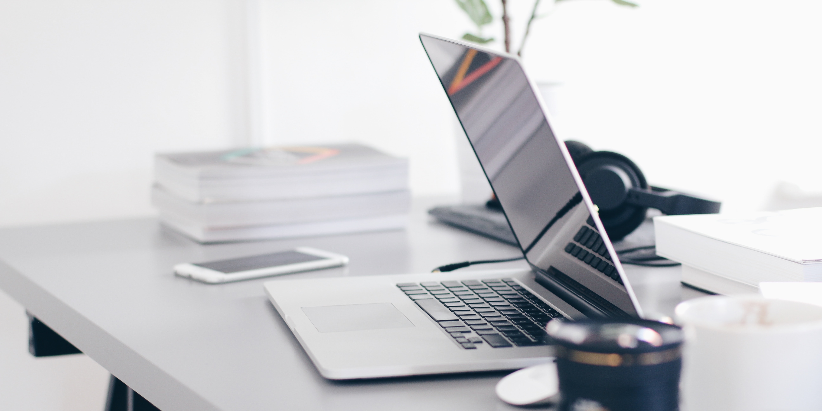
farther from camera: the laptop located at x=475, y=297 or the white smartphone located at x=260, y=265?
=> the white smartphone
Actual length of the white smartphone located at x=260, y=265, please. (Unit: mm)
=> 140 mm
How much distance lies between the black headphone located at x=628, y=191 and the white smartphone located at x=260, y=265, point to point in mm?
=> 317 mm
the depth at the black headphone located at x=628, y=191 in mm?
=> 975 mm
